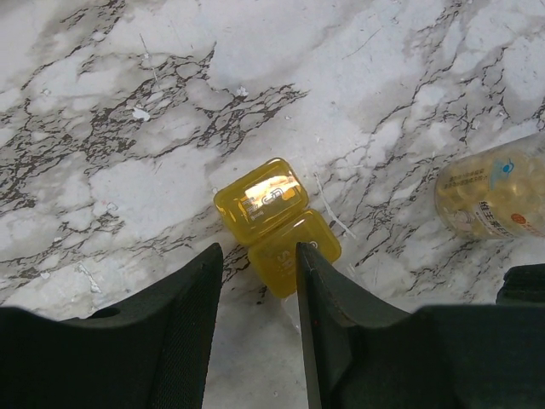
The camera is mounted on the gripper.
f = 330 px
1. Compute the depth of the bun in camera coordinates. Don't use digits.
not in view
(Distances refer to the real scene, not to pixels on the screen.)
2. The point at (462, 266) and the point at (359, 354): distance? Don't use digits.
one hundred eighty-two millimetres
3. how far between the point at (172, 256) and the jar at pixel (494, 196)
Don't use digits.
one hundred sixty-one millimetres
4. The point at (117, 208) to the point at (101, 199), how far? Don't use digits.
eight millimetres
